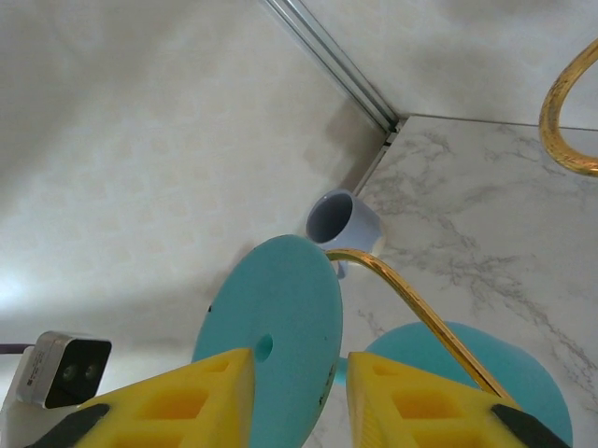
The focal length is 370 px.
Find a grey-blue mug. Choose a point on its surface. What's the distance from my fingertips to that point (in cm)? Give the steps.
Where the fingertips would meet: at (301, 368), depth ≈ 9.3 cm
Grey-blue mug: at (360, 228), depth ≈ 49.9 cm
Forward = object depth - fingertip depth = 49.9 - 9.3 = 40.6 cm
Right of the fingertips ≈ 8.2 cm
Down from the fingertips ≈ -3.5 cm
Straight-line distance = sqrt(forward^2 + right^2 + down^2) = sqrt(40.6^2 + 8.2^2 + (-3.5)^2) = 41.6 cm
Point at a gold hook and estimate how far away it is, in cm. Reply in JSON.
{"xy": [482, 377], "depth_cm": 8.5}
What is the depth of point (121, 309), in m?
0.575
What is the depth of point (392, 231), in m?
0.552
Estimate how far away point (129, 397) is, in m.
0.067
